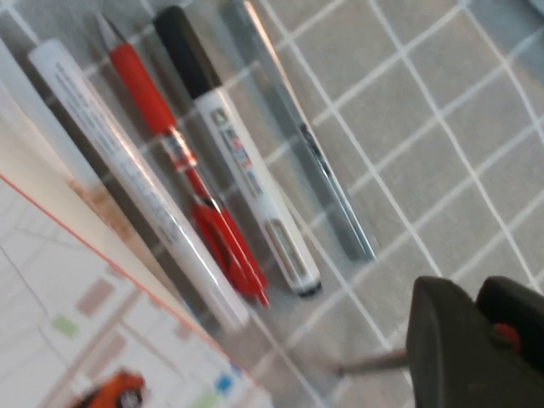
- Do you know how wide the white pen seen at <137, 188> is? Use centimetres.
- about 1.4 centimetres
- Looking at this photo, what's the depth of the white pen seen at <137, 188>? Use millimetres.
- about 224 millimetres
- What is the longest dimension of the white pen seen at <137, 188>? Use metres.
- about 0.151 metres
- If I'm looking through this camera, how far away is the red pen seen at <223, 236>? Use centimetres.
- about 24.0 centimetres
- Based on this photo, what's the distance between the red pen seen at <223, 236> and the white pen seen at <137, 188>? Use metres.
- about 0.045 metres
